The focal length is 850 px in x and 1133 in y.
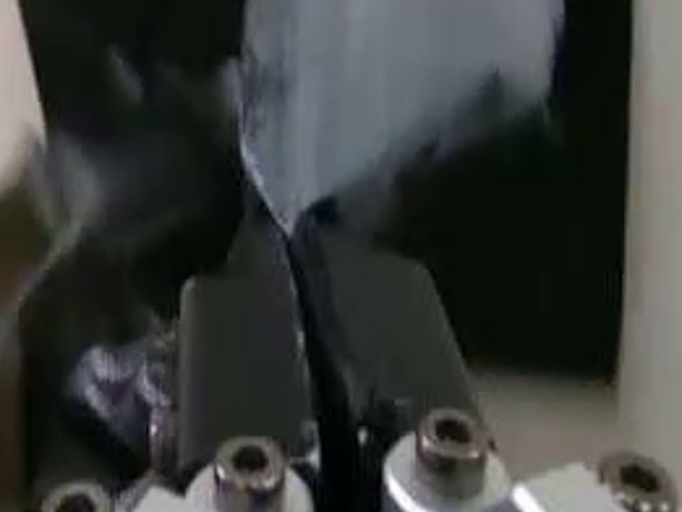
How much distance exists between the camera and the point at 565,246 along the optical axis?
43.7 centimetres

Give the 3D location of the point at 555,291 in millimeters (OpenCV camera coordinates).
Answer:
(104, 13, 447)

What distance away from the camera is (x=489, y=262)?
0.450 meters

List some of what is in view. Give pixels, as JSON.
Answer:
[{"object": "bag", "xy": [377, 43]}]

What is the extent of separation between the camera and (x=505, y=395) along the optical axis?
473mm

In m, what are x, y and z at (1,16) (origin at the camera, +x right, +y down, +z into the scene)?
(-0.215, -0.114, 0.509)

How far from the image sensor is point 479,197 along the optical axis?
438mm

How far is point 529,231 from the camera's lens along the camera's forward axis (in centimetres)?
43.9

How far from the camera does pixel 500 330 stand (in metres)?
0.461

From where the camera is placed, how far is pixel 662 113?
437 mm

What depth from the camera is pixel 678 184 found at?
44.8 cm
